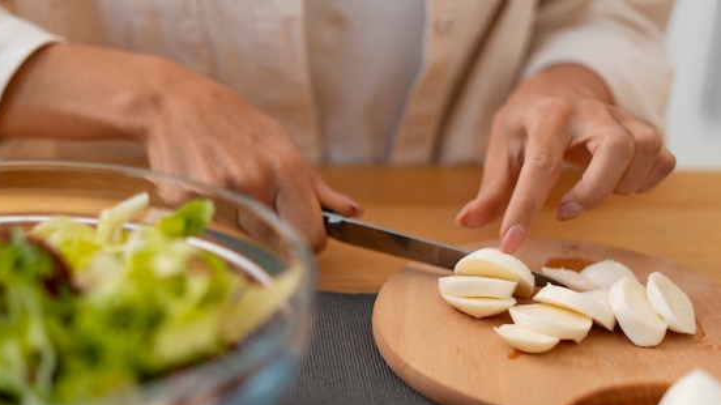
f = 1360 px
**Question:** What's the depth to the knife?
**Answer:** 73.3 cm

